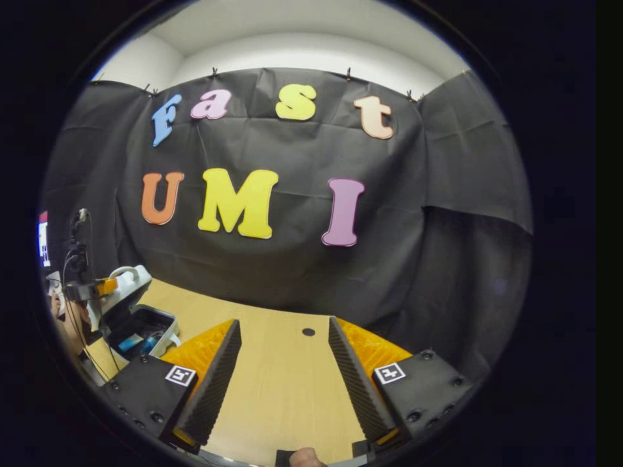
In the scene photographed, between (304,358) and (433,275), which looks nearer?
(304,358)

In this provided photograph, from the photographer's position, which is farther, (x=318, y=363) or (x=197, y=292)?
(x=197, y=292)

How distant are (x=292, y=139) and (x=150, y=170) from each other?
0.832 m

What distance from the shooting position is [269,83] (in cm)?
75.9

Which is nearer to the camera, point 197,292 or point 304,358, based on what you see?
point 304,358

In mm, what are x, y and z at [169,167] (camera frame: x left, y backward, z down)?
(732, -826, -406)

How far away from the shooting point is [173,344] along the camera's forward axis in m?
0.456

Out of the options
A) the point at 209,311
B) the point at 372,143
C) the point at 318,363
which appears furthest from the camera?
the point at 372,143

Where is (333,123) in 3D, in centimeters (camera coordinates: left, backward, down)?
(-12.2, -82.0, -58.0)

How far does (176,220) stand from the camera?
0.840 meters

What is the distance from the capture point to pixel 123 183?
2.713 ft

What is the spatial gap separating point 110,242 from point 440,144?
2.072 meters

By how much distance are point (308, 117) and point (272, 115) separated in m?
0.167

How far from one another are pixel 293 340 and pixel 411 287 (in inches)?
26.62

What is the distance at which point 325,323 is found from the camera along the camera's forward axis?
832mm

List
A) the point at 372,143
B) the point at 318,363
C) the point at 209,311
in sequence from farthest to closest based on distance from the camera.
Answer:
the point at 372,143, the point at 209,311, the point at 318,363

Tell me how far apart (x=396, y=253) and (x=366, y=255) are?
0.529ft

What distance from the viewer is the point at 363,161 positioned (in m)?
0.844

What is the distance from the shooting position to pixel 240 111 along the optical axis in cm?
78.0

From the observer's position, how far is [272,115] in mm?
790

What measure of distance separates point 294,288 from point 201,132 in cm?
97.4

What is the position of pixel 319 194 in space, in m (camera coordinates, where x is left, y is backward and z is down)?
(-0.036, -0.823, -0.179)

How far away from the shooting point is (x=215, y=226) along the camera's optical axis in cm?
81.8
